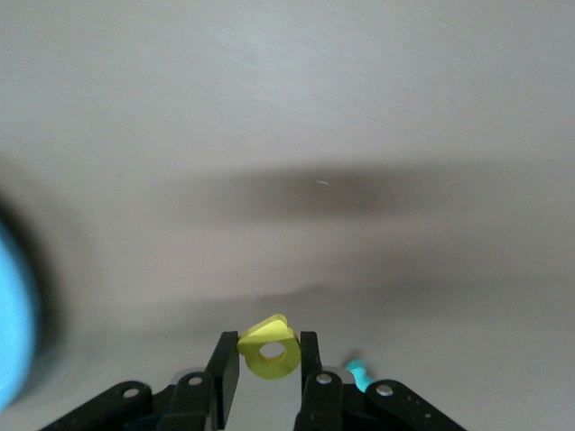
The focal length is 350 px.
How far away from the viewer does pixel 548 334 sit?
0.208 meters

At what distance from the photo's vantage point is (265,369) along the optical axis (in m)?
0.160

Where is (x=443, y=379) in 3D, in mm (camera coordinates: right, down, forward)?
(100, 105, 220)

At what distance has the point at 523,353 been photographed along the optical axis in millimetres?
212

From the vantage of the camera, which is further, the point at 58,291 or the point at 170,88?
the point at 58,291

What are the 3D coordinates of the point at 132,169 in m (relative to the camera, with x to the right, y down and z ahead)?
(-0.088, -0.026, 0.199)

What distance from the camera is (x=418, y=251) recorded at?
20.0cm

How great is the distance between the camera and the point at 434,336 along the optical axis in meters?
0.213

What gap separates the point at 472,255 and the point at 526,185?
0.047m

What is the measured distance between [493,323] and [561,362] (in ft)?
0.169

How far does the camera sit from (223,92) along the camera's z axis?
0.185 metres

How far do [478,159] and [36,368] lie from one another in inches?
12.09

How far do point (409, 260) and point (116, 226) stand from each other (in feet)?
0.568

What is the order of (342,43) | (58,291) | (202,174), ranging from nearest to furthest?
(342,43) → (202,174) → (58,291)

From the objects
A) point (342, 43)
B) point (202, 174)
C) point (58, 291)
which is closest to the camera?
point (342, 43)

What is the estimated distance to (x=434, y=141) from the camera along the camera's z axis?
0.185 m

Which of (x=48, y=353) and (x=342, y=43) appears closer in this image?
(x=342, y=43)

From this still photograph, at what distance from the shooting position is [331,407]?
3.78 inches

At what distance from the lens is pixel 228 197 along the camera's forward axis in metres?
0.199

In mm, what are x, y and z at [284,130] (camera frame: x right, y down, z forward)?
(-1, -46, 188)

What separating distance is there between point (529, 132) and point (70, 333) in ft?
0.976

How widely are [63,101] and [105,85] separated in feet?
0.085

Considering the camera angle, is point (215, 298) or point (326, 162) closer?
point (326, 162)
